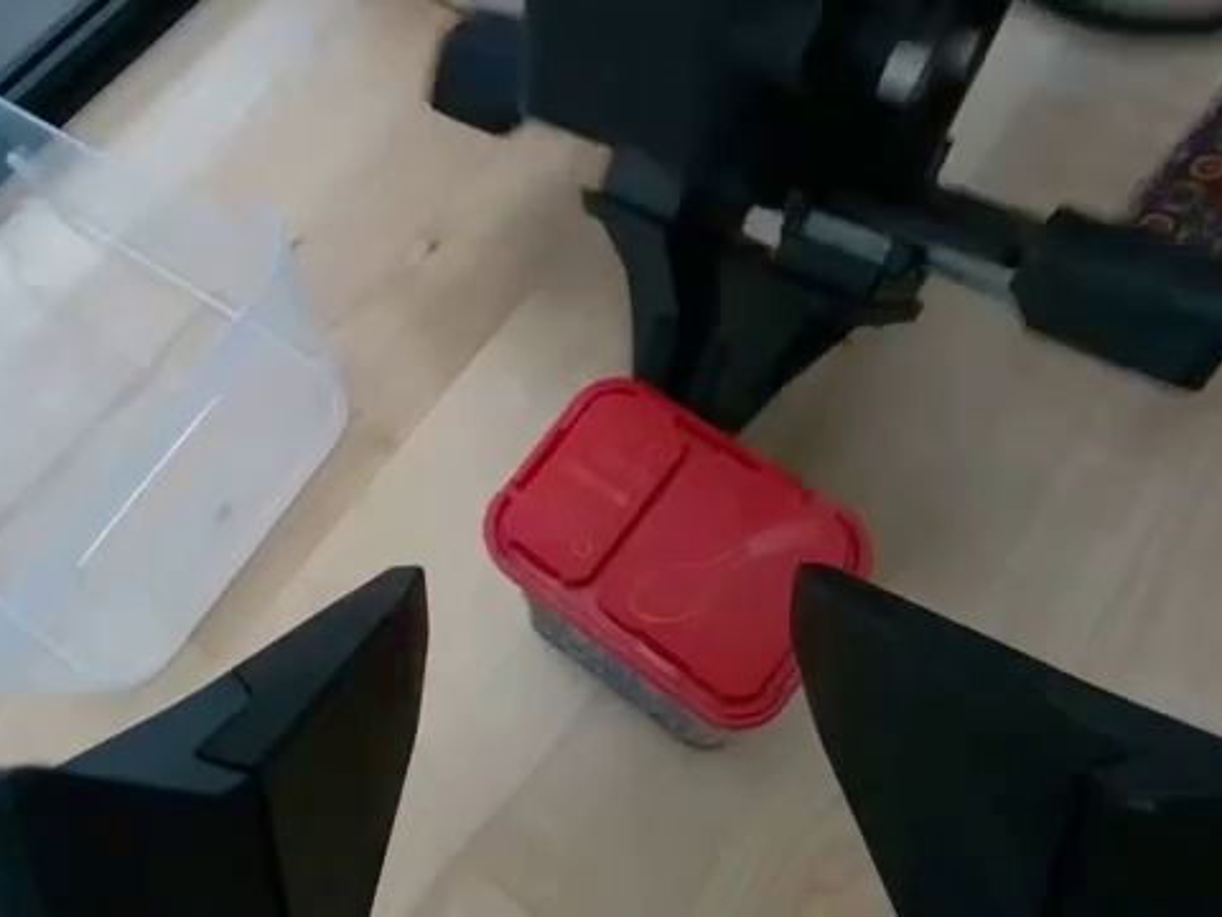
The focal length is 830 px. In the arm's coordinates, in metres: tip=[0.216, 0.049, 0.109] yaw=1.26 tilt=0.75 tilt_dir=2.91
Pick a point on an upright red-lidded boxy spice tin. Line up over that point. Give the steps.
Upright red-lidded boxy spice tin: at (673, 592)
Going straight down, the gripper lands at: (598, 662)
Error right in the image ≈ 0.013 m
Error up in the image ≈ 0.012 m
Image right, in the arm's axes = (cos(yaw), sin(yaw)) = (cos(1.26), sin(1.26)) = (0.306, 0.952)
Image up, in the arm's axes = (-sin(yaw), cos(yaw)) = (-0.952, 0.306)
Move = error right × image right + error up × image up = 0.013 × (0.306, 0.952) + 0.012 × (-0.952, 0.306) = (-0.007, 0.016) m
New position = tip + move = (0.216, 0.049) + (-0.007, 0.016) = (0.209, 0.065) m
Length of the move = √((-0.007)² + 0.016²) = 0.017 m
Lined up before moving (within 0.02 m)? 0.017 < 0.02, so yes
